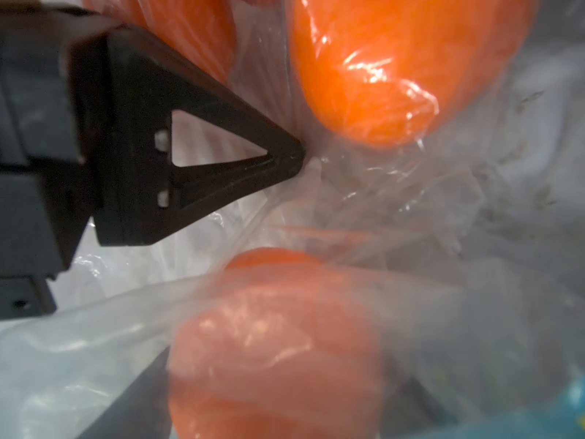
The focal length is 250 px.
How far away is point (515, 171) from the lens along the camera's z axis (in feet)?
0.317

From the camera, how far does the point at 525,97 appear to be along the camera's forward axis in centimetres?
9.6

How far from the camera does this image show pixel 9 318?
0.186ft

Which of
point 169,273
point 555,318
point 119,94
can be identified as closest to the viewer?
point 119,94

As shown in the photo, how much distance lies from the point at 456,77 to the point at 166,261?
0.551 feet

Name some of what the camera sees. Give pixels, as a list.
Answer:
- blurred orange (271, 334)

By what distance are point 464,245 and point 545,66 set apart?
66mm

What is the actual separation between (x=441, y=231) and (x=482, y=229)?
0.013 meters

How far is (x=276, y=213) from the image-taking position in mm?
131

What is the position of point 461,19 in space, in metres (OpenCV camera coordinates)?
(0.038, -0.042, 0.057)

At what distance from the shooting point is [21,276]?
0.051 meters

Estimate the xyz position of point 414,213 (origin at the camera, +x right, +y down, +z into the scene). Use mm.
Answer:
(51, -2, 107)

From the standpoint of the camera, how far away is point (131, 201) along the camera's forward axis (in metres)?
0.075

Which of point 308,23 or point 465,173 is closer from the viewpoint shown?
point 308,23

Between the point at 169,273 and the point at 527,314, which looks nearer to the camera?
the point at 527,314

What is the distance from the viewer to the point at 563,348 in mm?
90

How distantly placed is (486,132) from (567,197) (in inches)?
1.28

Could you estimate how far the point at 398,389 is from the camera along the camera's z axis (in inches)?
3.19
